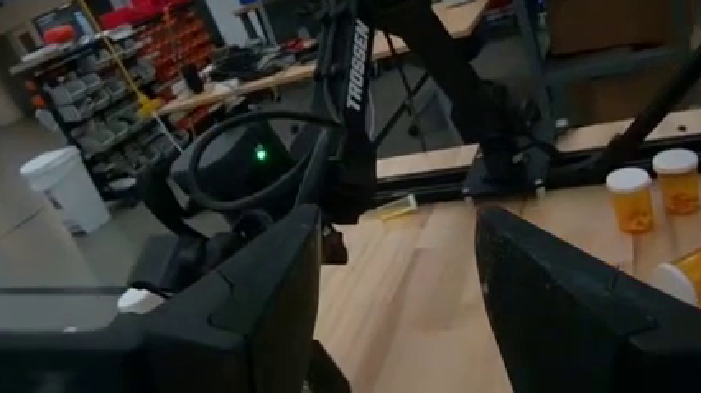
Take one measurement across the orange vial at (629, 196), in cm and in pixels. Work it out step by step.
Real size ≈ 7.7 cm
Edges: (627, 168), (632, 233)
Apparent size = √((632 − 627)² + (233 − 168)²) = 65 px
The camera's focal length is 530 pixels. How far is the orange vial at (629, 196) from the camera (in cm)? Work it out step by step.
Depth = focal length × real size / apparent size = 530 × 7.7 / 65 = 62.8 cm
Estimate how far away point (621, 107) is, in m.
2.284
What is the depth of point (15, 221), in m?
4.401
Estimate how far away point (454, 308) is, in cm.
62.1
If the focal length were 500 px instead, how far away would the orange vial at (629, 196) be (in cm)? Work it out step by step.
Depth = focal length × real size / apparent size = 500 × 7.7 / 65 = 59.2 cm
